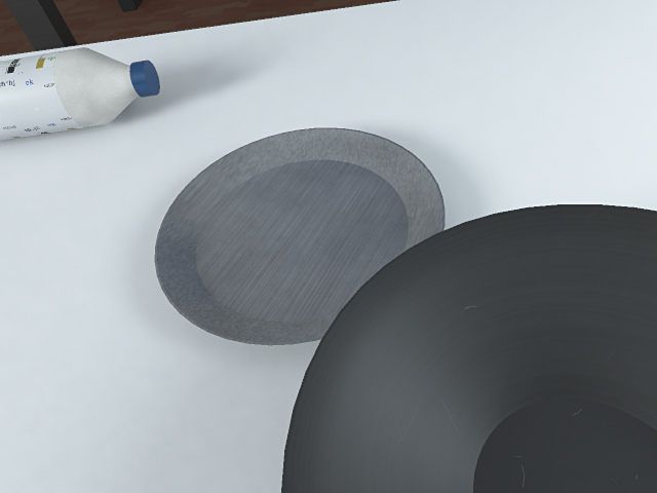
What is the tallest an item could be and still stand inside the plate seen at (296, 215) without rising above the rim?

Approx. 13 mm.

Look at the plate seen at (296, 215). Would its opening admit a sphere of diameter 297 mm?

No.

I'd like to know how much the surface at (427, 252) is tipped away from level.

Approx. 59 deg.

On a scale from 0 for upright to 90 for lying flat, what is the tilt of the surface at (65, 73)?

Approx. 52 deg.

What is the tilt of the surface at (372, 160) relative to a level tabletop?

Approx. 30 deg.

